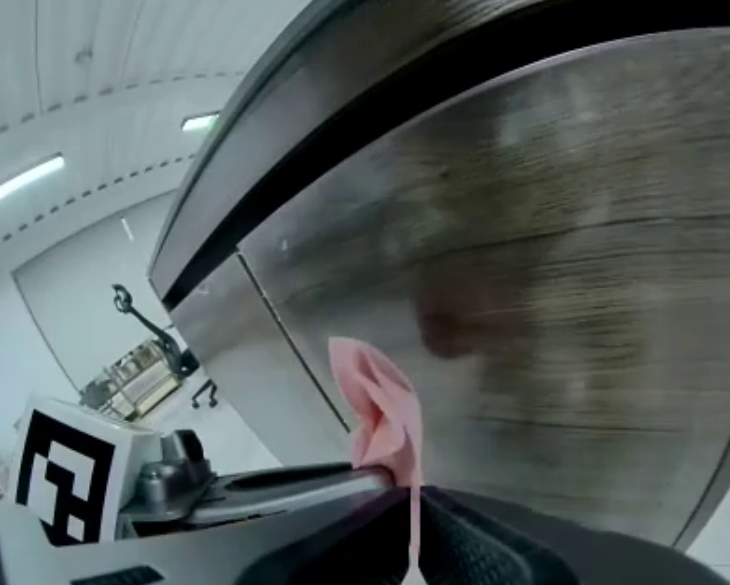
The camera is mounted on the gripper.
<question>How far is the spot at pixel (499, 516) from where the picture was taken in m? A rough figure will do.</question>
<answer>0.06 m, roughly.</answer>
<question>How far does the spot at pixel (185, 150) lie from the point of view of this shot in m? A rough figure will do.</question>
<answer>Around 4.01 m.</answer>
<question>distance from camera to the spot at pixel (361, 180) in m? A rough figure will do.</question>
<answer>The depth is 0.17 m.</answer>
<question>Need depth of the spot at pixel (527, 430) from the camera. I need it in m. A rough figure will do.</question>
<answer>I'd estimate 0.17 m.</answer>
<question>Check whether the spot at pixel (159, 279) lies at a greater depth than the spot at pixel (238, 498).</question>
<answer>yes</answer>
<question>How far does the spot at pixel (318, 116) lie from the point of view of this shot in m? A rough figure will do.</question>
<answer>Approximately 0.16 m.</answer>
